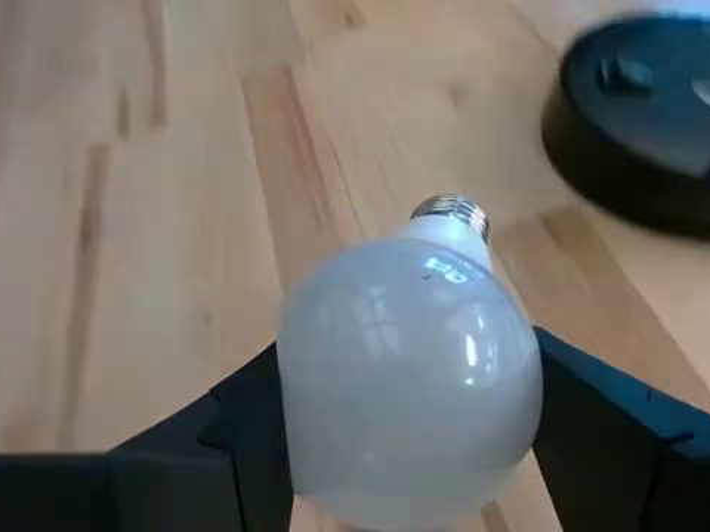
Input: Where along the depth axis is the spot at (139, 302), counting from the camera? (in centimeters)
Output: 20.1 centimeters
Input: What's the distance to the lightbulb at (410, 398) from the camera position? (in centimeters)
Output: 7.9 centimeters
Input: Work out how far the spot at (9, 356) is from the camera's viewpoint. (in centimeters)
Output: 19.2 centimeters
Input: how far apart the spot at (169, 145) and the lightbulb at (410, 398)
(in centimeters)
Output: 23.0 centimeters
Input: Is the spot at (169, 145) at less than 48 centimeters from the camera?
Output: yes
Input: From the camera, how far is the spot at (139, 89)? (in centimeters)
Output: 29.9 centimeters
